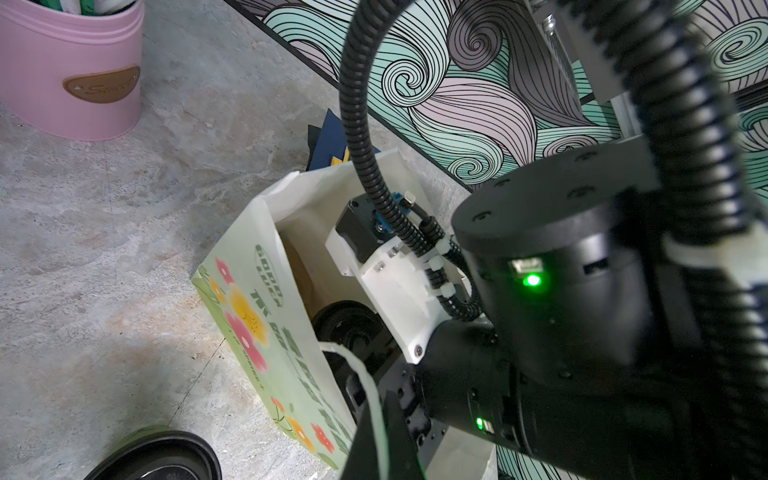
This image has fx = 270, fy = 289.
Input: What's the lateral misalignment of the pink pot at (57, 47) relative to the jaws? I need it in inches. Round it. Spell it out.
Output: left nine inches
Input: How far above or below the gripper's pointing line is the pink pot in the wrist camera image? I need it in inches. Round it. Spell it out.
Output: up five inches
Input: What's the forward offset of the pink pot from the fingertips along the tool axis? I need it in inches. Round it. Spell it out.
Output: seven inches
